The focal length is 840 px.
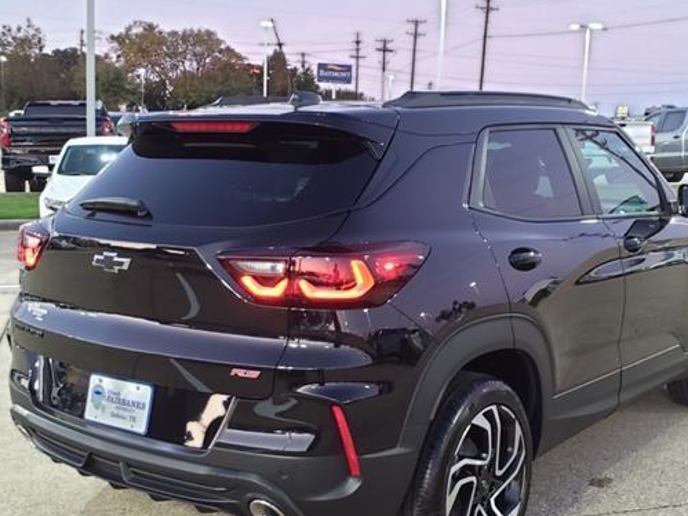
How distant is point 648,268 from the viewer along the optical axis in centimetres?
400

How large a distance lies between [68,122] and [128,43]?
4286cm

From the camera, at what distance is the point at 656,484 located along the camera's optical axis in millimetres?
3922

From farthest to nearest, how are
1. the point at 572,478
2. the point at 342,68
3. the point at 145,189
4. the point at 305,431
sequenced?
the point at 342,68 → the point at 572,478 → the point at 145,189 → the point at 305,431

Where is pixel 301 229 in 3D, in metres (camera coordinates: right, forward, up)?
(-0.13, 2.67, 0.09)

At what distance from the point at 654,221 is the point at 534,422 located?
4.56 feet

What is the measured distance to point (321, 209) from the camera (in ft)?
8.94

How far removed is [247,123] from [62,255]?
0.84m

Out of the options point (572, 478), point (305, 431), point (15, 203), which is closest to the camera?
point (305, 431)

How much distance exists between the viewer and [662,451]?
170 inches

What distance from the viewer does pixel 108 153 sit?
12729 millimetres

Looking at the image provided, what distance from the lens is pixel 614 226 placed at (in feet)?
12.6

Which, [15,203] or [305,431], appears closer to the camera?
[305,431]

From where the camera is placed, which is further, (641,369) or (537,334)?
(641,369)

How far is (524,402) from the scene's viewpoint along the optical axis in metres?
3.36

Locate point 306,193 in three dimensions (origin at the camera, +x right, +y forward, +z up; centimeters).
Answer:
(-12, 279, 21)

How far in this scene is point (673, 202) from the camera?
14.6 ft

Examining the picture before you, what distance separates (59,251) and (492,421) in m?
1.71

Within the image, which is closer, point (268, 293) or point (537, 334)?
point (268, 293)

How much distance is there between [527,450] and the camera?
127 inches

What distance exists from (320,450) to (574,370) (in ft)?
4.59

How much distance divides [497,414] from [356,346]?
786 mm

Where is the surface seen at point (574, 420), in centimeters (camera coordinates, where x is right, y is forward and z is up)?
(99, 356, -69)
